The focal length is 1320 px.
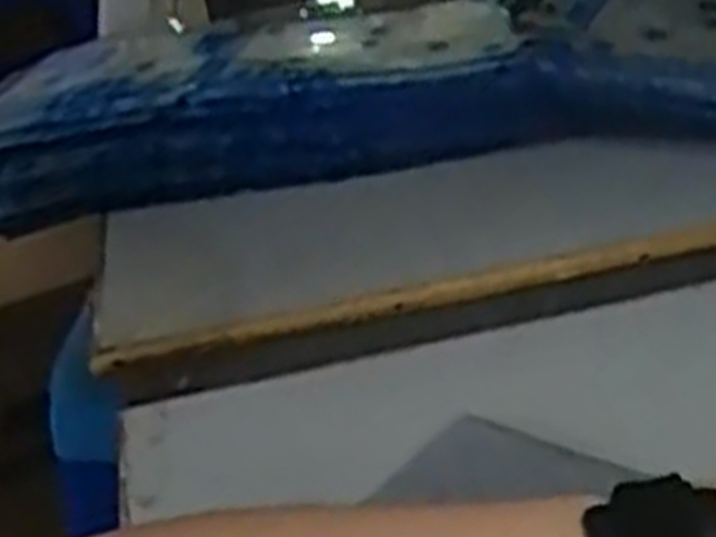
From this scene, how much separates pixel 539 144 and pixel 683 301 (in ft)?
0.489

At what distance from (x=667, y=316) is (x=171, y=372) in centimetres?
21.6

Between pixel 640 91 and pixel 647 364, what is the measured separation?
149mm

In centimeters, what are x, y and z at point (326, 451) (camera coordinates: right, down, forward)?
(-1.3, 7.8, 56.1)

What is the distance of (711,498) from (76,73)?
1.627 feet

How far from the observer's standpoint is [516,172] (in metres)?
0.680

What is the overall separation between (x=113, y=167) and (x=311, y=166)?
9.8 cm

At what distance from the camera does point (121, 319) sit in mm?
614

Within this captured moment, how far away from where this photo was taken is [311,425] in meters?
0.556

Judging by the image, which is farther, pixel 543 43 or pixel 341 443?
pixel 543 43

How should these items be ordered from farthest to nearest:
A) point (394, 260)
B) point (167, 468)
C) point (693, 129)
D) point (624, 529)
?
point (394, 260) > point (693, 129) > point (167, 468) > point (624, 529)

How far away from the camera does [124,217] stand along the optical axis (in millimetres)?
695

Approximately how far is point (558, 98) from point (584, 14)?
75 millimetres

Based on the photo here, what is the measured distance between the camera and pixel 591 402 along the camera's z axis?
568mm

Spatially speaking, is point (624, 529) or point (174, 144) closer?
point (624, 529)

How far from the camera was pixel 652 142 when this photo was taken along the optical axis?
636 millimetres

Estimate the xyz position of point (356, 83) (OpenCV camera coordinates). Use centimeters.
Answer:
(-0.1, -9.3, 66.5)

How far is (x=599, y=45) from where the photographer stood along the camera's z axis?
2.182ft

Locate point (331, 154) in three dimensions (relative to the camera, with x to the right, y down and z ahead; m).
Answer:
(-0.013, -0.058, 0.677)

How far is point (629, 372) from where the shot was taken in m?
0.565

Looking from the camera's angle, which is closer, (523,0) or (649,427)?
(649,427)

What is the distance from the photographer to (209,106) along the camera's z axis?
0.661 m

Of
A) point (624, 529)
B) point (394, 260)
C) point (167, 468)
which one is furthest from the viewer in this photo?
point (394, 260)
